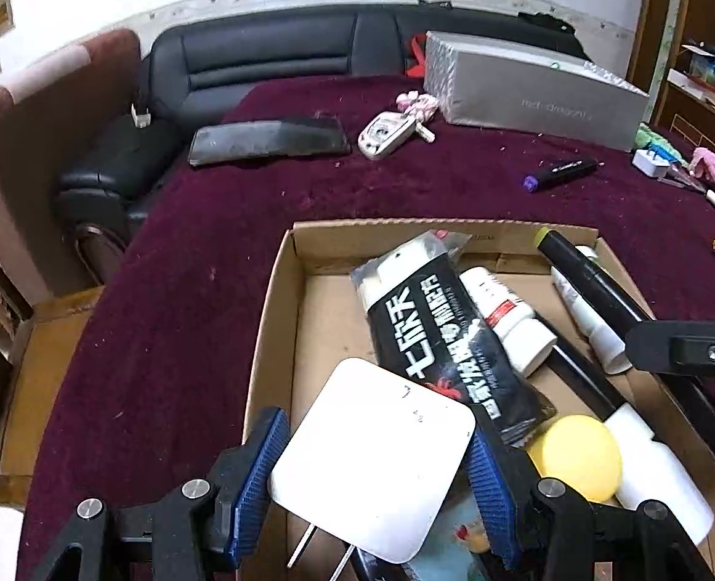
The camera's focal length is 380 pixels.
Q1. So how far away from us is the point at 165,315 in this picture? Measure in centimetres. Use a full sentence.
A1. In camera coordinates, the point at 165,315 has a depth of 20.6 centimetres.

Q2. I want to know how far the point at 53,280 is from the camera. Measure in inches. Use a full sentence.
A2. The point at 53,280 is at a depth of 37.4 inches.

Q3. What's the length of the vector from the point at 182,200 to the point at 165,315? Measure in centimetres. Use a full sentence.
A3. The distance from the point at 182,200 to the point at 165,315 is 13.3 centimetres.

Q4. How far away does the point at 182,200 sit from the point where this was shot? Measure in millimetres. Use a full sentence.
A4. The point at 182,200 has a depth from the camera of 295 millimetres.

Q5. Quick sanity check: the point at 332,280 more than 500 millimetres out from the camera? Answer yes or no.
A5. no

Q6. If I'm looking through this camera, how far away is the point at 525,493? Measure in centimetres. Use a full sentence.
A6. The point at 525,493 lies at roughly 7.0 centimetres from the camera.

